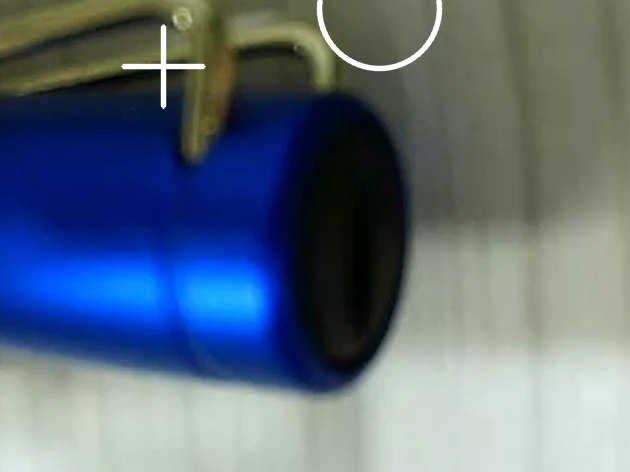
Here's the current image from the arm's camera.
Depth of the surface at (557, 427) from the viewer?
Approximately 5.7 centimetres
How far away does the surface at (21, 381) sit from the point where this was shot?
Approximately 6.7 centimetres
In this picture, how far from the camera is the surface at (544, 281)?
Approximately 5.7 centimetres
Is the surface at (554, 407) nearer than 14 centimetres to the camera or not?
Yes
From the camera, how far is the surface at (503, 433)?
Approximately 5.8 centimetres
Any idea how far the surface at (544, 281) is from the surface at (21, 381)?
Approximately 3.3 centimetres
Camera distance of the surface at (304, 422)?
Approximately 6.1 centimetres
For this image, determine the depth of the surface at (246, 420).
Approximately 6.2 centimetres
